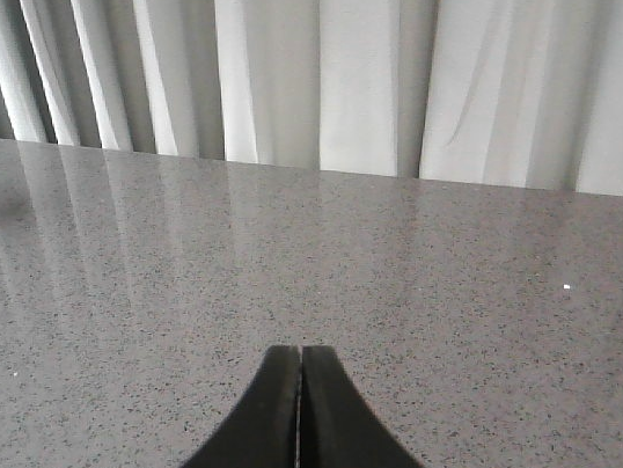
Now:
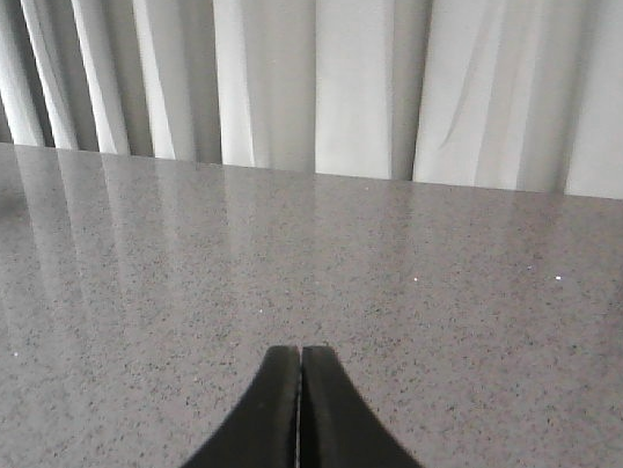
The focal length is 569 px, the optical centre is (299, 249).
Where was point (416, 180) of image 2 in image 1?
[422, 177]
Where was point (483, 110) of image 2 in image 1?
[492, 106]
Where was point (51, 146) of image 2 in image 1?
[53, 142]
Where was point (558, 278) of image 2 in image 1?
[567, 287]
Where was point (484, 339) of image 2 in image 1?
[489, 357]
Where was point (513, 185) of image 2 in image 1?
[522, 183]
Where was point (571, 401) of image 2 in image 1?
[576, 426]
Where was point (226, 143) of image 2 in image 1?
[229, 138]
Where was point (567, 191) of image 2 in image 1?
[578, 189]
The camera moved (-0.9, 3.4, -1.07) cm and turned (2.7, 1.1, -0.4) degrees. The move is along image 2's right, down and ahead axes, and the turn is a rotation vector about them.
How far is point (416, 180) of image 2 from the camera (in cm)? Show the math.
Same point in image 1: (422, 177)
Lens distortion: small
With the camera's turn undone = (422, 177) rotated by (-2.7, -1.1, 0.4) degrees = (410, 205)
Parallax in y = 205 - 180 = 25 px
Pixels from centre = 205 - 249 = -44 px
Depth = (focal length · move down - pixels from centre · move ahead) / parallax = (569 · 3.4 - (-44) · (-1.07)) / 25 = (1934.6 - 47.08) / 25 = 1887.52 / 25 = 75.5 cm
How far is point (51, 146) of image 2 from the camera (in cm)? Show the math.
Same point in image 1: (53, 142)
Lens distortion: small
With the camera's turn undone = (53, 142) rotated by (-2.7, -1.1, 0.4) degrees = (43, 167)
Parallax in y = 167 - 146 = 21 px
Pixels from centre = 167 - 249 = -82 px
Depth = (focal length · move down - pixels from centre · move ahead) / parallax = (569 · 3.4 - (-82) · (-1.07)) / 21 = (1934.6 - 87.74) / 21 = 1846.86 / 21 = 87.9 cm
